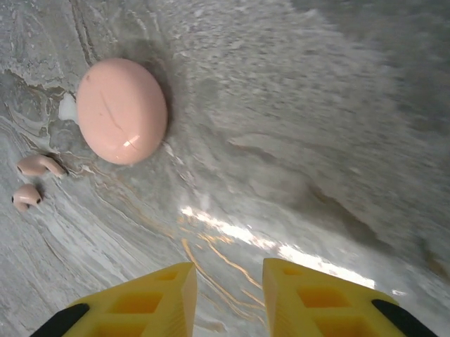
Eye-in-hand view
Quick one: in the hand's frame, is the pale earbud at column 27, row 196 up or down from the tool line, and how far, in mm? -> down: 27
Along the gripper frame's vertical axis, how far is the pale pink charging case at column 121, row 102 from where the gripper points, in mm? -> up: 47
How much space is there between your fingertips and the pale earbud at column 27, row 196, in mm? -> 171
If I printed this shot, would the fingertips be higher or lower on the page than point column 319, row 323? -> higher
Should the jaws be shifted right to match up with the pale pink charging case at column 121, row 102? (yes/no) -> no
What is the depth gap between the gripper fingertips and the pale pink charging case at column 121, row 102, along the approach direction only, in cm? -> 5.1
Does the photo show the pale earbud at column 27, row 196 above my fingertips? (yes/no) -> yes
